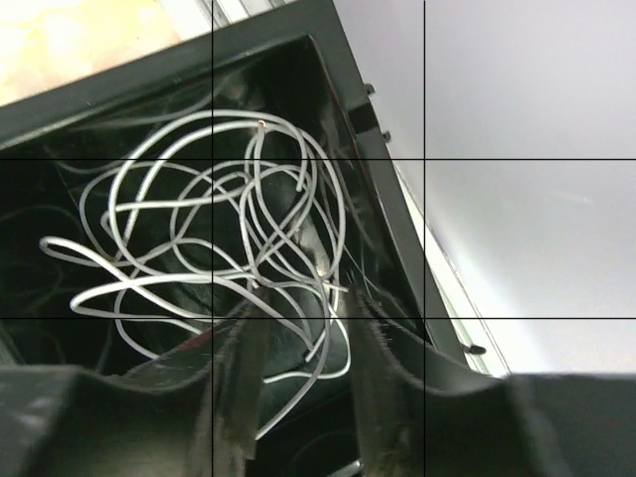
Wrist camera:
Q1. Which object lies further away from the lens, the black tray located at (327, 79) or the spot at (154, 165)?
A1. the spot at (154, 165)

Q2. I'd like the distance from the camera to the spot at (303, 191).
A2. 181 millimeters

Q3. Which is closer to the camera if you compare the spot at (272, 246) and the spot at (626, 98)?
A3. the spot at (626, 98)

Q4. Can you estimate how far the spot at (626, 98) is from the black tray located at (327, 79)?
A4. 77 millimeters

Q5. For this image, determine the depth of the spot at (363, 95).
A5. 108 millimeters

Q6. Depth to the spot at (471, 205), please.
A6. 188 millimeters

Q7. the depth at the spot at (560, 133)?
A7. 121 millimeters

